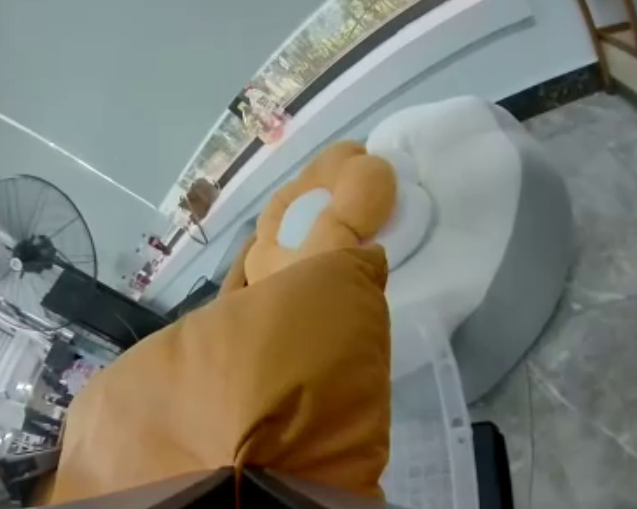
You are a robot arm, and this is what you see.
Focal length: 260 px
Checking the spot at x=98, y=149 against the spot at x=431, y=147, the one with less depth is the spot at x=431, y=147.
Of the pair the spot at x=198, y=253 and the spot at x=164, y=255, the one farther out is the spot at x=164, y=255.
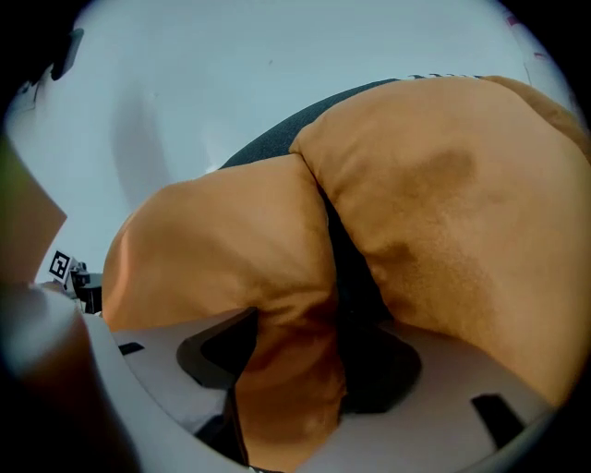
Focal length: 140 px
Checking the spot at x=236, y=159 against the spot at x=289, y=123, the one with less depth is the spot at x=289, y=123.
